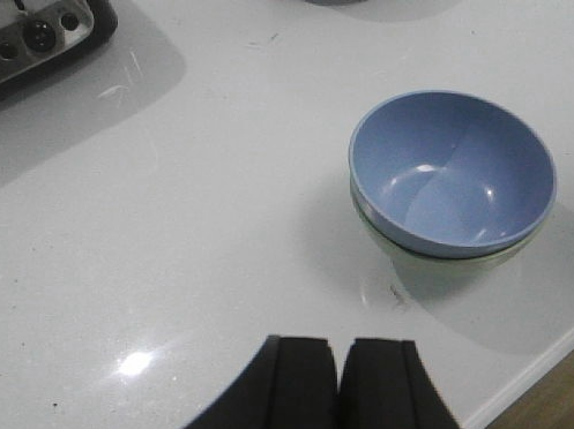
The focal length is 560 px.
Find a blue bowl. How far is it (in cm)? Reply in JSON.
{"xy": [454, 179], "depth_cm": 41.6}
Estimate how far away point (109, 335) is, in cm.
39.5
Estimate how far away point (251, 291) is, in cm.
40.5
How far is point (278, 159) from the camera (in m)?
0.472
